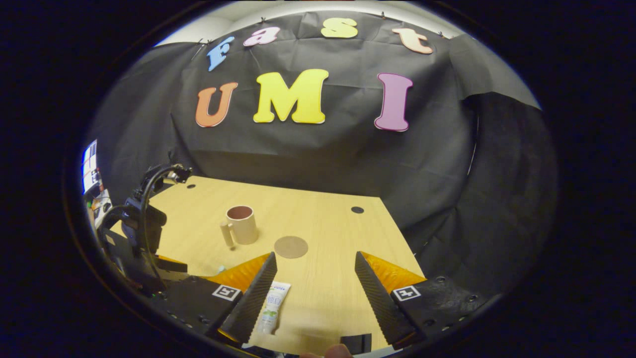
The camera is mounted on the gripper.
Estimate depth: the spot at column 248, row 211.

40.9 centimeters

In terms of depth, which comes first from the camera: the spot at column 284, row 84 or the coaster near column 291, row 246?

The coaster near column 291, row 246

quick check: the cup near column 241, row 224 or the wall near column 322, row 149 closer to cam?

The cup

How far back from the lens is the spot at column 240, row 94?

56.5 centimeters

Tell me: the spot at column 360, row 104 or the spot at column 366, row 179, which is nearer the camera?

The spot at column 360, row 104

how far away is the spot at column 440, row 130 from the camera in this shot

49.8 centimeters

